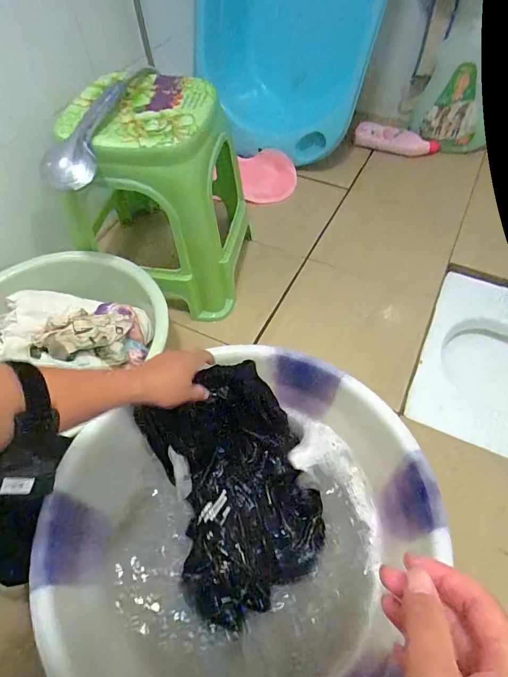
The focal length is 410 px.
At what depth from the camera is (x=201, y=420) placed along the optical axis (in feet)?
1.899

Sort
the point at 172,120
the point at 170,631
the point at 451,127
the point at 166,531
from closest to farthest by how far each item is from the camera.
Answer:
the point at 170,631, the point at 166,531, the point at 172,120, the point at 451,127

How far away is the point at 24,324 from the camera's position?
2.353 ft

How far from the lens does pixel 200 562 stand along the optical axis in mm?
550

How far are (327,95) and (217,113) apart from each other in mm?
595

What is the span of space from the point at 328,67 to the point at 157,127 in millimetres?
624

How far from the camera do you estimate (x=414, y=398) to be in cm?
73.4

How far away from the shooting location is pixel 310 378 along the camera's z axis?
1.948 feet

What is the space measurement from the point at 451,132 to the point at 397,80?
22.8cm

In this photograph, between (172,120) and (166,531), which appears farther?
(172,120)

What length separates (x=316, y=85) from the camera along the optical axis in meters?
1.054

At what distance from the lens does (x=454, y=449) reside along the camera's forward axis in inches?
26.71

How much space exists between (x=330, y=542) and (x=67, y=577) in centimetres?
33.4

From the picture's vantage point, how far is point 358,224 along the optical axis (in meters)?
0.978

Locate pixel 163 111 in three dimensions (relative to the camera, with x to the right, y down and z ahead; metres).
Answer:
(-0.146, -0.367, 0.656)

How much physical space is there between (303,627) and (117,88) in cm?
83.6

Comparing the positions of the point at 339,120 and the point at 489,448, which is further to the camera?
the point at 339,120

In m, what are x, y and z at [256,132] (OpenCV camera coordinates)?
(0.008, -0.593, 1.167)

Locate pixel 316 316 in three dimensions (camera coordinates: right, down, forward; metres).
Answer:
(0.139, -0.048, 0.894)

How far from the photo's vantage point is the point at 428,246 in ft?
3.064

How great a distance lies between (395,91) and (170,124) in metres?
0.840

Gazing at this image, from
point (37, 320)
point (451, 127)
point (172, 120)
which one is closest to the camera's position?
point (172, 120)

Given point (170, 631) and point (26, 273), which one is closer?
point (170, 631)
